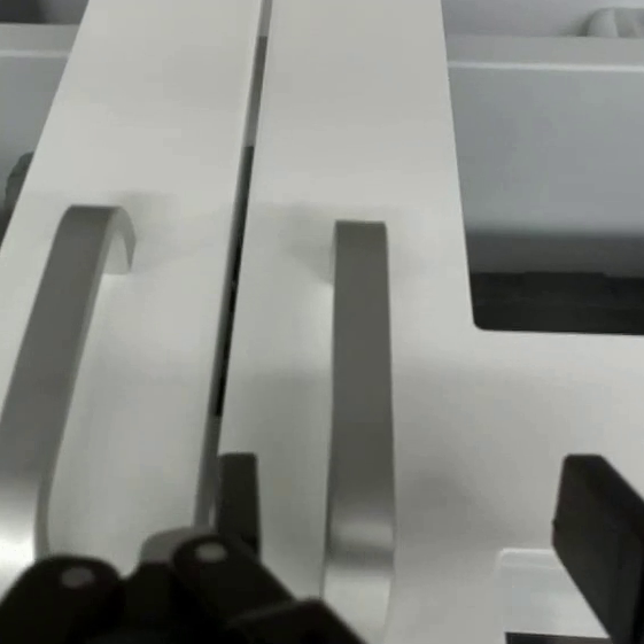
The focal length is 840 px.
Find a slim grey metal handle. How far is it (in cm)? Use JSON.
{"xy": [362, 414], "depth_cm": 17.5}
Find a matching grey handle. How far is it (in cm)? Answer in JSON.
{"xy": [39, 403], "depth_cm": 17.9}
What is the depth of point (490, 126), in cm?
40.0
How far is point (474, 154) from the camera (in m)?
0.414
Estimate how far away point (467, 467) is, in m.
0.192
